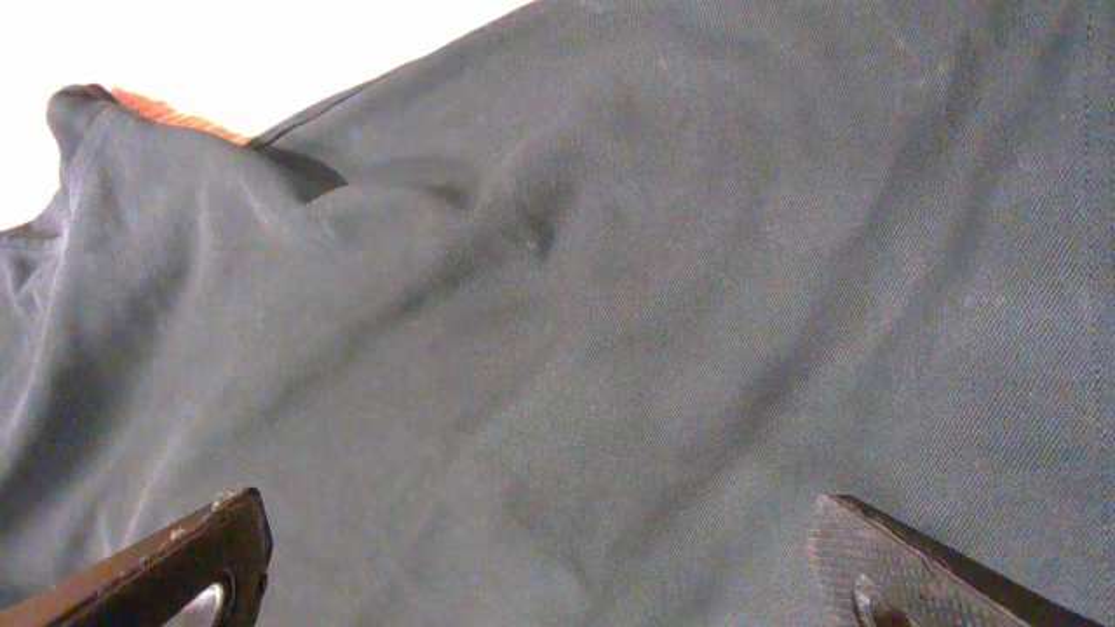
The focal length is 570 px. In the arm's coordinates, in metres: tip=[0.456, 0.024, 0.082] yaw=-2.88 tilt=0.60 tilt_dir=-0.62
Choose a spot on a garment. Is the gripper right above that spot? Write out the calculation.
Garment: pixel (655, 276)
Where the gripper would land: (667, 428)
Gap right in the image: about -0.004 m
Gap up in the image: about 0.049 m
Image right, in the arm's axes = (cos(yaw), sin(yaw)) = (cos(-2.88), sin(-2.88)) = (-0.966, -0.259)
Image up, in the arm's axes = (-sin(yaw), cos(yaw)) = (0.259, -0.966)
Move = gap right * image right + gap up * image up = -0.004 * (-0.966, -0.259) + 0.049 * (0.259, -0.966) = (0.017, -0.046) m
Goal = tip + move = (0.456, 0.024) + (0.017, -0.046) = (0.473, -0.022) m
Length of the move = sqrt(0.017^2 + (-0.046)^2) = 0.049 m
Lined up (within 0.02 m)? 0.049 >= 0.02, so no
